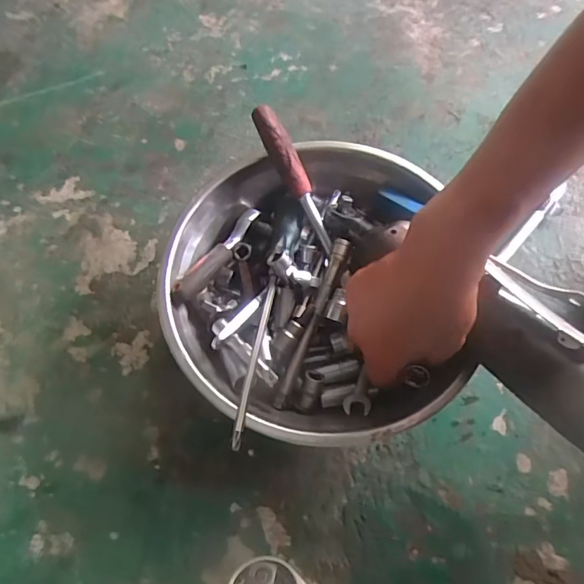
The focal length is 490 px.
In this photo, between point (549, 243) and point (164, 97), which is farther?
point (164, 97)

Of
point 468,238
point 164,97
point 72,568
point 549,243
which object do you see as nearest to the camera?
point 468,238

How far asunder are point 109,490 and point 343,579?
20.0 cm

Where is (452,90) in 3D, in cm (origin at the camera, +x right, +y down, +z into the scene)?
(19.3, -24.4, 59.0)

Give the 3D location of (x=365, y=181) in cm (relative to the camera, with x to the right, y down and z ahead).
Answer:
(7.1, -10.7, 47.5)

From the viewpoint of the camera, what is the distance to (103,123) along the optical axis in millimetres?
562

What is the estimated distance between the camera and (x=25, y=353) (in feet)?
1.471

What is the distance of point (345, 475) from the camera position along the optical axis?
0.410 m

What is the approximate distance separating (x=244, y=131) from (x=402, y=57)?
0.227 metres

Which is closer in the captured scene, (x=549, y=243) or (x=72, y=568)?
(x=72, y=568)

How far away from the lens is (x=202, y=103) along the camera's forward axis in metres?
0.579

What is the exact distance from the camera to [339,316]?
405 millimetres

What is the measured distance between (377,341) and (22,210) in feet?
1.305

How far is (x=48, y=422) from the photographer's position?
424 mm

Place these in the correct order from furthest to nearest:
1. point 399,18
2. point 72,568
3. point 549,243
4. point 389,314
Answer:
point 399,18, point 549,243, point 72,568, point 389,314

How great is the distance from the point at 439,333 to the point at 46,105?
50.9 cm

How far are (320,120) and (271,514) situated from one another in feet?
1.386

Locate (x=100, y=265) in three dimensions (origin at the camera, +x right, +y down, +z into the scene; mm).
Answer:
(-191, -26, 488)

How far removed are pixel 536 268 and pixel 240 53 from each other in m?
0.429

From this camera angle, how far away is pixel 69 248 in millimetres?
494

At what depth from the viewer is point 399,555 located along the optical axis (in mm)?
381

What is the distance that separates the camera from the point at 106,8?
0.631 metres

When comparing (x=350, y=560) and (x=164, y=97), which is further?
(x=164, y=97)
